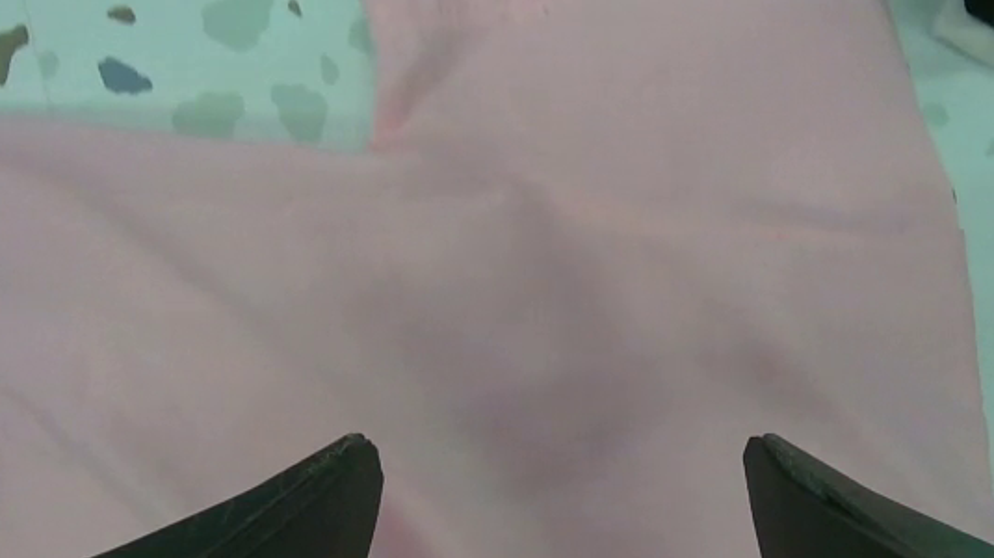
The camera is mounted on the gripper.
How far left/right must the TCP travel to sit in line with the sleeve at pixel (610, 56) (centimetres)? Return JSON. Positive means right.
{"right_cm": 1.4}
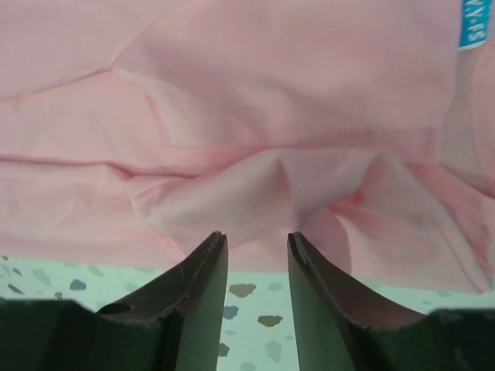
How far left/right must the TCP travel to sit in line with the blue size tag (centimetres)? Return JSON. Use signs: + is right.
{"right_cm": 9.5}
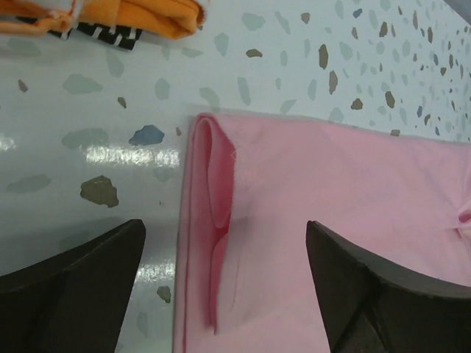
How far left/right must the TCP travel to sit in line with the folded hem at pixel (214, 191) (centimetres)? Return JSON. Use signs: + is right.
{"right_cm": -0.8}
